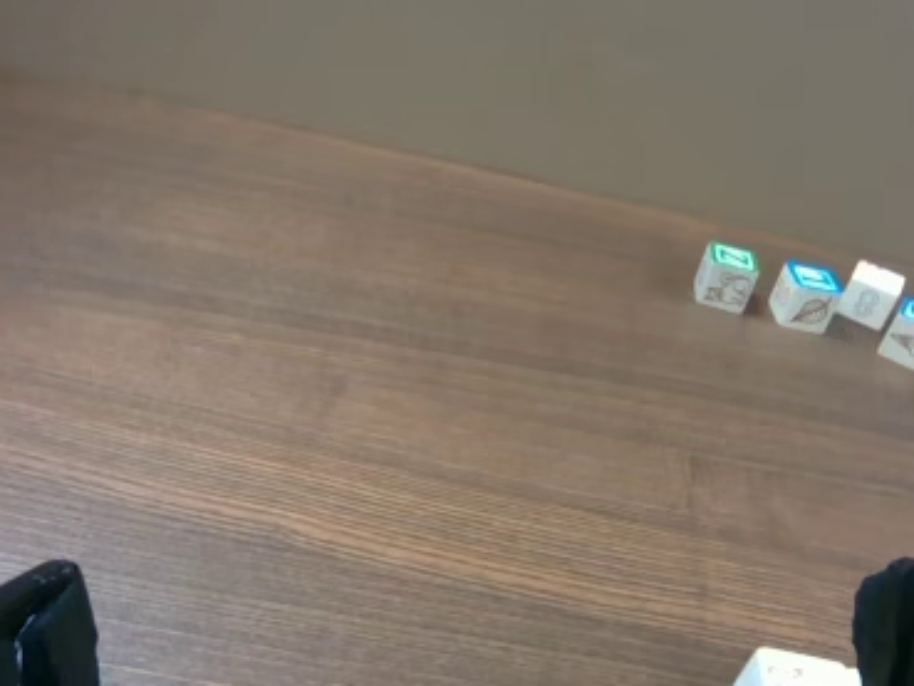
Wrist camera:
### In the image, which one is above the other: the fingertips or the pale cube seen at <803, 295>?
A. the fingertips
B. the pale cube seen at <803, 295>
B

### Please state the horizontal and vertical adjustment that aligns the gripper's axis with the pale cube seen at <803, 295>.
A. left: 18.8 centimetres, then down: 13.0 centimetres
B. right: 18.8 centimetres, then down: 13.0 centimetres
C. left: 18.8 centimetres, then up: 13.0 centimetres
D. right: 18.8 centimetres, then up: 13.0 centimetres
B

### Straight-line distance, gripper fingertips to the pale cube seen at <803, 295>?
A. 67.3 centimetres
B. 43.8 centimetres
B

